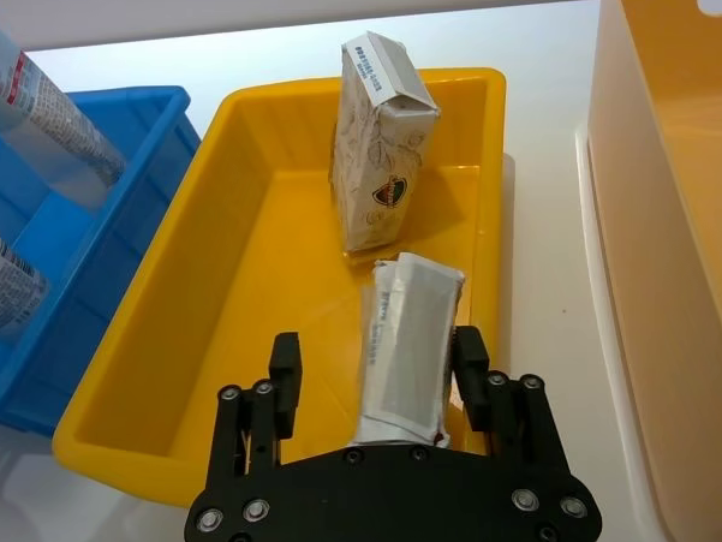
Q: From the camera, how far is the spot at (90, 203)? Tell me briefly.
A: Roughly 33 cm from the viewpoint.
Q: From the camera, how far is the spot at (18, 269)? Tell me briefly.
A: Roughly 28 cm from the viewpoint.
Q: From the camera, how far is the spot at (679, 489)? Tell me briefly.
A: Roughly 17 cm from the viewpoint.
Q: From the camera, how far is the spot at (518, 483)? Tell me briefly.
A: Roughly 11 cm from the viewpoint.
Q: From the camera, how far is the spot at (406, 535)? Tell me briefly.
A: Roughly 10 cm from the viewpoint.
